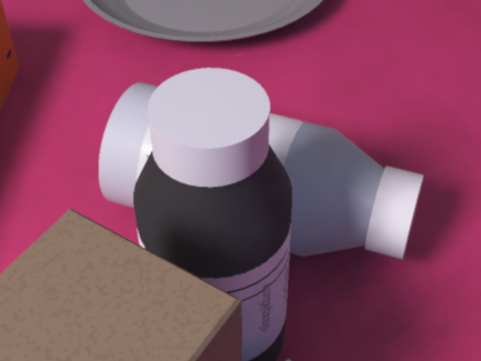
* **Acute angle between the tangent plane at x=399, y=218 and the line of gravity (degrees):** 42
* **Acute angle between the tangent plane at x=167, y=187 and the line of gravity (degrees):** 24
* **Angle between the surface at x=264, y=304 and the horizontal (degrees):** 90
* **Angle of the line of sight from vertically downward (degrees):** 43
